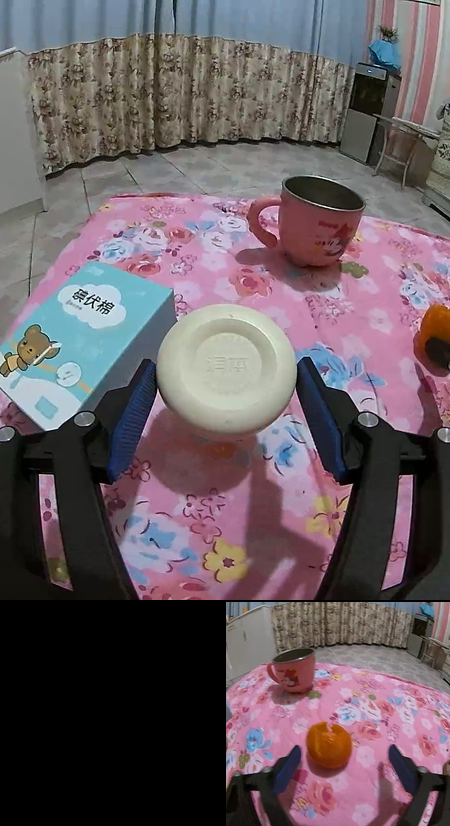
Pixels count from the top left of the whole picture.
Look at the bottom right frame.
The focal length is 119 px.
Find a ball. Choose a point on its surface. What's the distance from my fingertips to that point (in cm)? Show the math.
Where the fingertips would meet: pixel (345, 744), depth ~ 12.9 cm
Ball: pixel (329, 747), depth ~ 9.9 cm
Forward = object depth - fingertip depth = 9.9 - 12.9 = -3.0 cm
Right of the fingertips ~ -1.4 cm
Down from the fingertips ~ -0.6 cm
Total distance = sqrt(forward**2 + right**2 + down**2) = sqrt((-3.0)**2 + (-1.4)**2 + (-0.6)**2) = 3.4 cm
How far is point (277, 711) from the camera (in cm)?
17.4
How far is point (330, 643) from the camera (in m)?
1.88
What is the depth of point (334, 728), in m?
0.12
